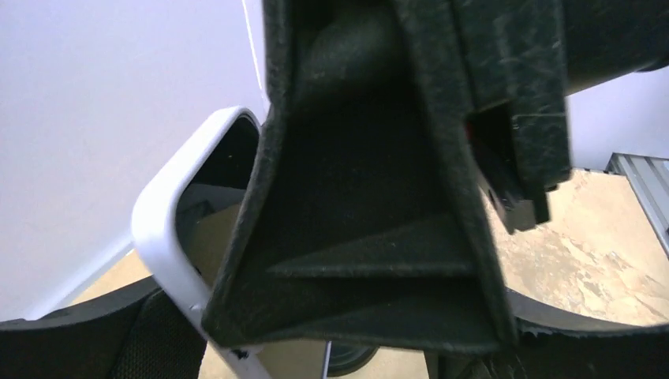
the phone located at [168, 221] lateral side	left
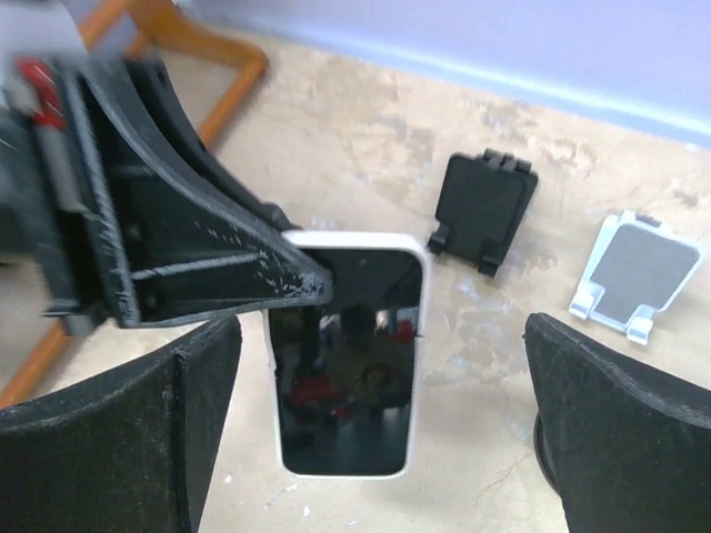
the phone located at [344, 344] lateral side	left
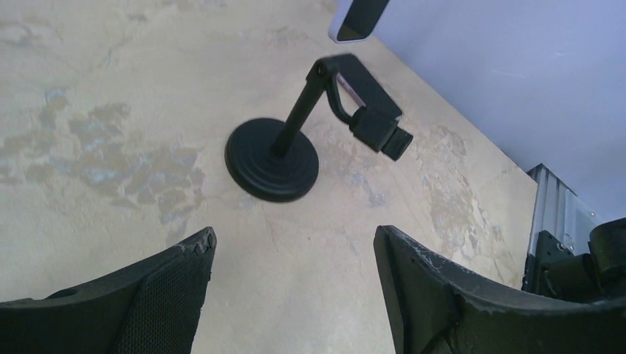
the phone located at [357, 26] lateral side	right
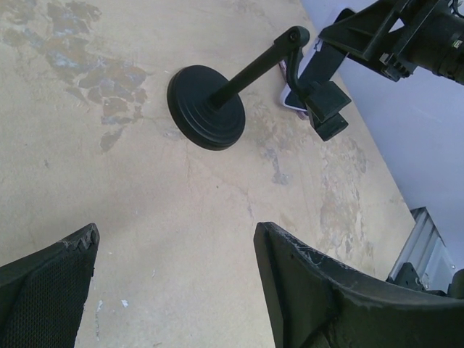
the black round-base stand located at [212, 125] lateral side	right
